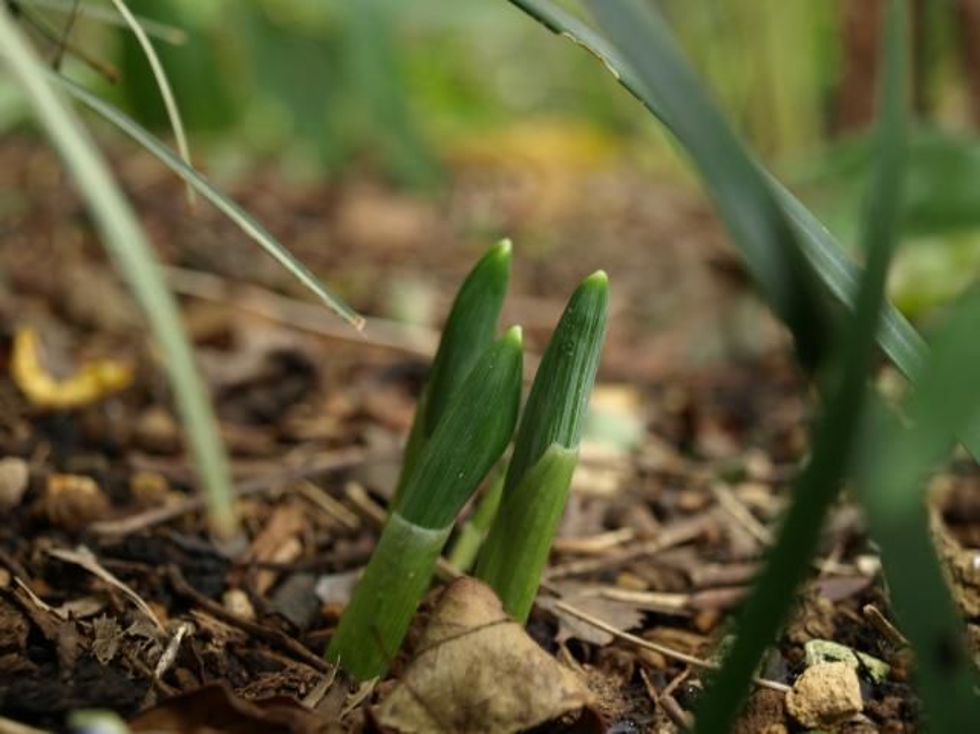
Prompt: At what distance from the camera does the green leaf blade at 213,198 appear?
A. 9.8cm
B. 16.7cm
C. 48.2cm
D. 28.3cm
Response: D

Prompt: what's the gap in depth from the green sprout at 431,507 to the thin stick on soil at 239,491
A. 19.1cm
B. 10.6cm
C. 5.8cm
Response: B

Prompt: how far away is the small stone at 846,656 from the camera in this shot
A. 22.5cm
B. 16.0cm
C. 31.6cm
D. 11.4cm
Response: C

